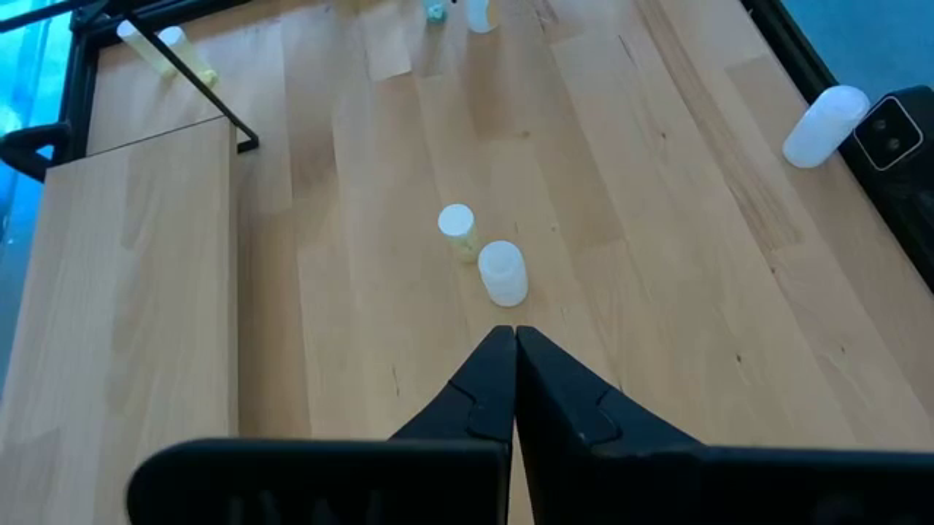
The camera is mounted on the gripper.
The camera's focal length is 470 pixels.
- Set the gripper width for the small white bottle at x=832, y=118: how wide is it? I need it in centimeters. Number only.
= 3.3
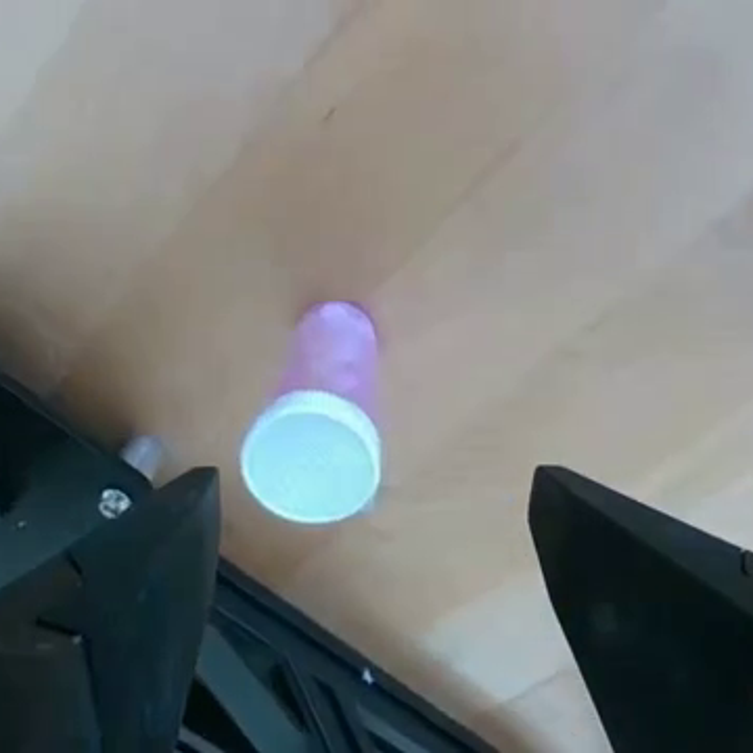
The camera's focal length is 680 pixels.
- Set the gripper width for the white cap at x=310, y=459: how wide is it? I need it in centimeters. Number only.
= 2.7
